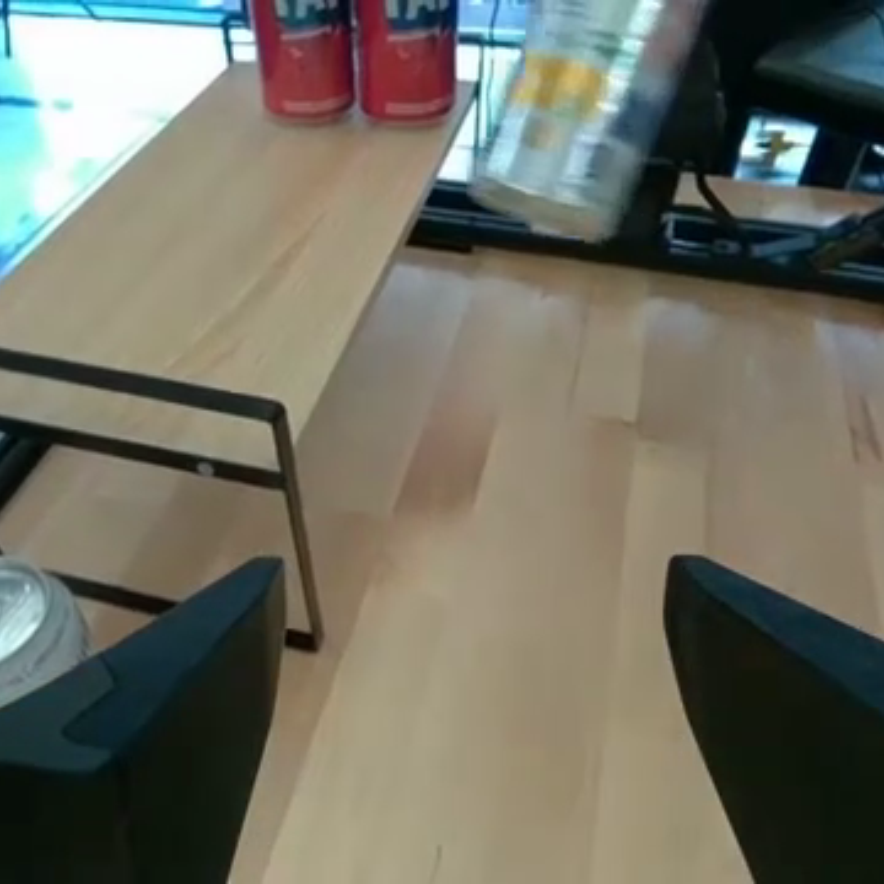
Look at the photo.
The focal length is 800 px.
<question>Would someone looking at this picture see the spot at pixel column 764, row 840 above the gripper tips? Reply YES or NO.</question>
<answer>NO</answer>
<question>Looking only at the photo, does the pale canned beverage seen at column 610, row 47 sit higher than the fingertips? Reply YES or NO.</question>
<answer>YES</answer>
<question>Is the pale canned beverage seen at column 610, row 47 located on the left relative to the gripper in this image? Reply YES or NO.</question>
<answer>NO</answer>
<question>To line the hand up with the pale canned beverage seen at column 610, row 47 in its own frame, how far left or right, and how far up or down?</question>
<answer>6.2 centimeters to the right, then 9.2 centimeters up</answer>
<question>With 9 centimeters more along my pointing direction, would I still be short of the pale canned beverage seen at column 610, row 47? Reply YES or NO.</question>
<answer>YES</answer>
